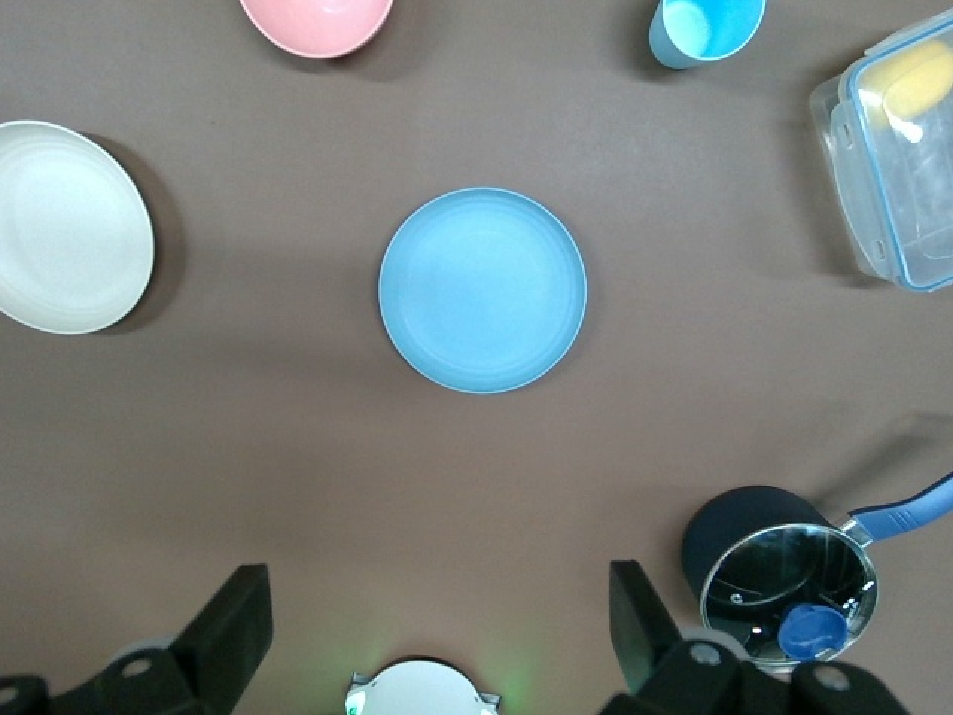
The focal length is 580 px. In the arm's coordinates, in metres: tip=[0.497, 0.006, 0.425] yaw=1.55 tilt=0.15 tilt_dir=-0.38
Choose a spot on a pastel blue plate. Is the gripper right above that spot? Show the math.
Pastel blue plate: pixel (483, 289)
Spot straight below the gripper: (487, 309)
Error right in the picture: about -0.004 m
Error up in the picture: about 0.020 m
Picture right, in the arm's axes = (cos(yaw), sin(yaw)) = (cos(1.55), sin(1.55)) = (0.021, 1.000)
Picture up, in the arm's axes = (-sin(yaw), cos(yaw)) = (-1.000, 0.021)
Move = error right * picture right + error up * picture up = -0.004 * (0.021, 1.000) + 0.020 * (-1.000, 0.021) = (-0.020, -0.004) m
Goal = tip + move = (0.497, 0.006) + (-0.020, -0.004) = (0.477, 0.002) m
Distance to move = sqrt((-0.020)^2 + (-0.004)^2) = 0.02040 m
Lined up (within 0.02 m)? 0.02040 >= 0.02, so no
